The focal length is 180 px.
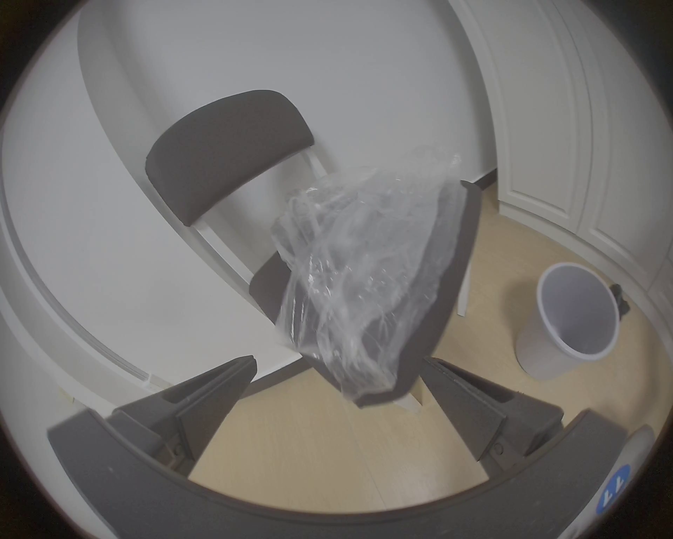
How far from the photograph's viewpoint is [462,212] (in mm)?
220

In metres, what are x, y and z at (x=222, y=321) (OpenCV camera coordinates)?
(-0.300, 0.139, 0.421)

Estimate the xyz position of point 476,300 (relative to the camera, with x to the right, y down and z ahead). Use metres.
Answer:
(0.485, 0.108, 0.523)

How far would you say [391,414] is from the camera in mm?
419

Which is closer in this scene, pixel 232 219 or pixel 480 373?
pixel 480 373

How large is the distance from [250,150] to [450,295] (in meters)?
0.441

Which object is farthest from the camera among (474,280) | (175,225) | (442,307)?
(474,280)

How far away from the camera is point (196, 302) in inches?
14.57

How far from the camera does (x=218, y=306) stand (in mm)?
395

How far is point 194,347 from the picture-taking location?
1.425 feet

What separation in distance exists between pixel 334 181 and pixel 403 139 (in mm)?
537

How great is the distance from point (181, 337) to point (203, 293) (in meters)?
0.198

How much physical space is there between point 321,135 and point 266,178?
0.757 feet

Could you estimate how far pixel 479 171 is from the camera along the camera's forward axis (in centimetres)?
78.0

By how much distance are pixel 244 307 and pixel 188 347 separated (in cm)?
26.2

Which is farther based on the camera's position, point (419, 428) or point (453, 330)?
point (453, 330)

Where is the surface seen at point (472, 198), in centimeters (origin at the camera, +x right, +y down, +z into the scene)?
(21.8, -11.2, 23.5)

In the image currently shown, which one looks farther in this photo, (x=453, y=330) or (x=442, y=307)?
(x=453, y=330)

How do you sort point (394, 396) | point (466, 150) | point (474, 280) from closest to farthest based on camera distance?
point (394, 396) → point (474, 280) → point (466, 150)

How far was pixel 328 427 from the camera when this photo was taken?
45.6 cm

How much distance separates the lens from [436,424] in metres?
0.345

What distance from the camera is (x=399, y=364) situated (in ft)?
0.444

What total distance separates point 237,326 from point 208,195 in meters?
0.335
